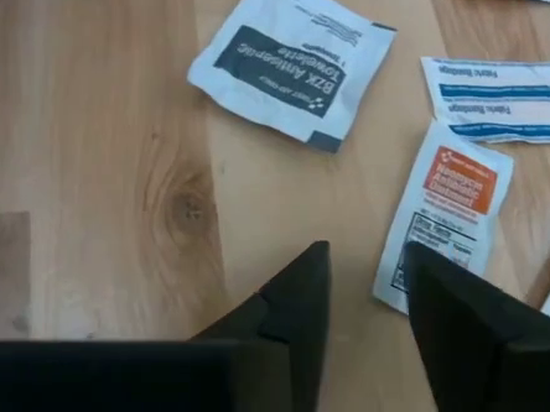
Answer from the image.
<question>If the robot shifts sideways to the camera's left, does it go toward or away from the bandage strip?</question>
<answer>Away from.</answer>
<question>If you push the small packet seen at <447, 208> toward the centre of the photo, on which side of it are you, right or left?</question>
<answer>Right.</answer>
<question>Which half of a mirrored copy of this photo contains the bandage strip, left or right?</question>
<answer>Left.</answer>
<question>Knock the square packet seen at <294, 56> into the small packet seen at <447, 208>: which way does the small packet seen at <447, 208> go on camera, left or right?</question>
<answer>Right.</answer>
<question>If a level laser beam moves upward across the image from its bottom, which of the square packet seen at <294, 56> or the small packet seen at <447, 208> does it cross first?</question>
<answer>The small packet.</answer>
